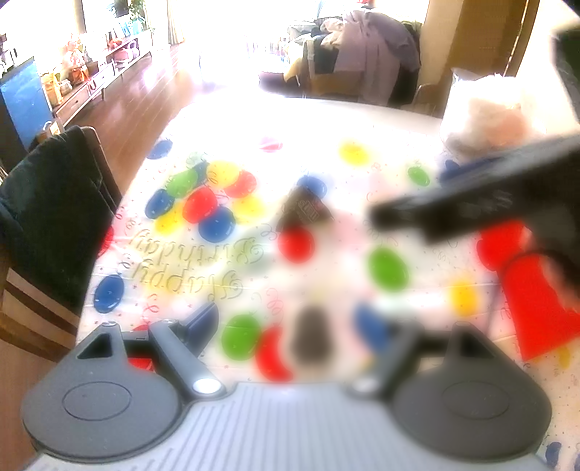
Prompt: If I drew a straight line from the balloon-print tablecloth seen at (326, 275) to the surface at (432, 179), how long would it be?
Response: 10 inches

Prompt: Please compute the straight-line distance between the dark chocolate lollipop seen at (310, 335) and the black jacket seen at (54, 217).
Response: 19 inches

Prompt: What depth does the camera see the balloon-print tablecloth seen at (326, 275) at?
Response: 11 inches

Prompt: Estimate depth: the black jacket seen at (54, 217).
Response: 14 inches

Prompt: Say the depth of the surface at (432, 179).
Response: 15 inches

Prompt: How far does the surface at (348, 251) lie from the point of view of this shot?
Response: 11 inches

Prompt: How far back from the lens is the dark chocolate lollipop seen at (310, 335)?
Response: 9 inches

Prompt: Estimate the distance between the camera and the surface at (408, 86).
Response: 63 inches

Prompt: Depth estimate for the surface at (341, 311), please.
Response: 10 inches

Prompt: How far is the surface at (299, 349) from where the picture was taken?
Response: 9 inches

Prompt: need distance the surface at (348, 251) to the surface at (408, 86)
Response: 76 inches

